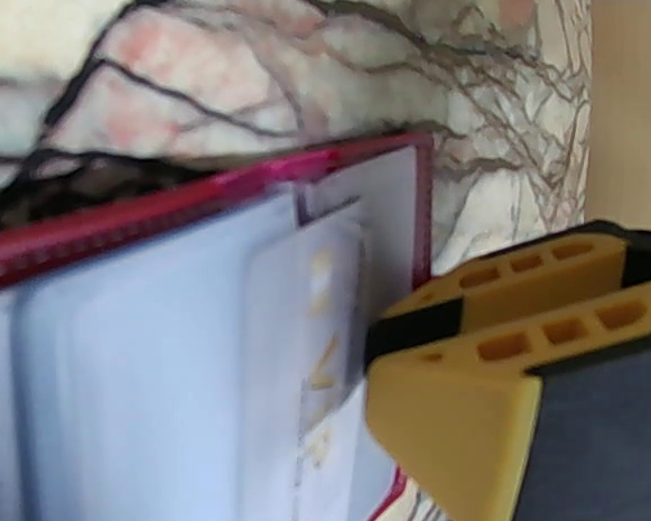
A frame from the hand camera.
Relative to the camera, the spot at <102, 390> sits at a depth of 0.082 m.
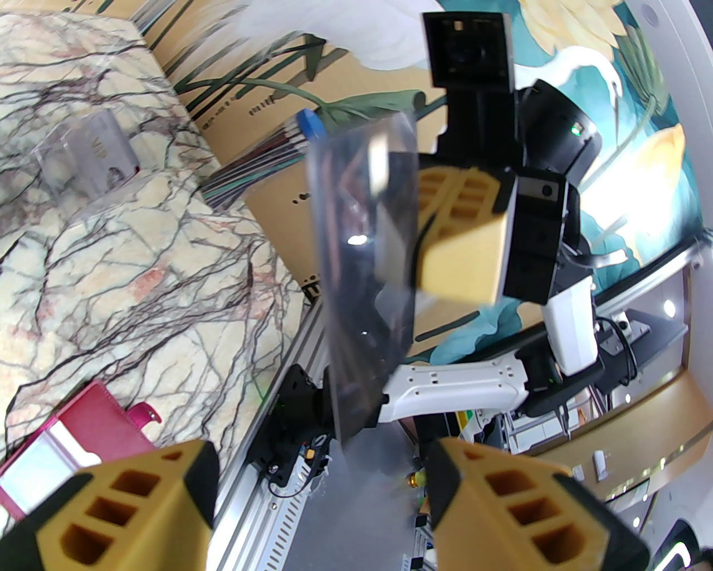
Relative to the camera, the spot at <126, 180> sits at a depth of 0.336 m.
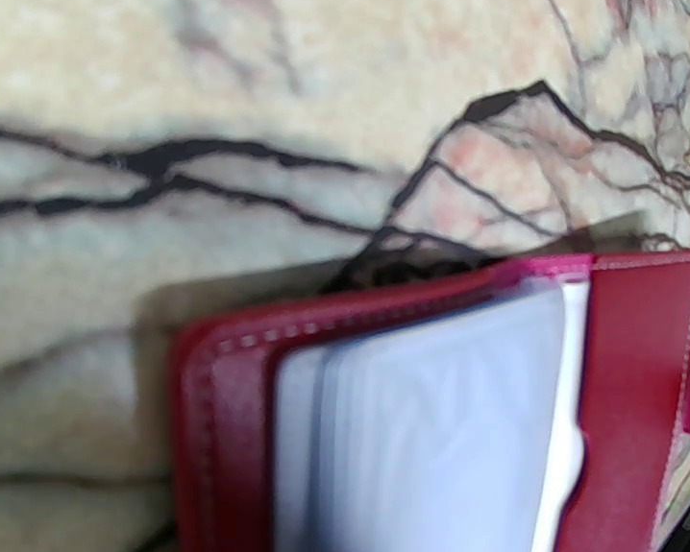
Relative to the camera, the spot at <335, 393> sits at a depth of 0.077 m.
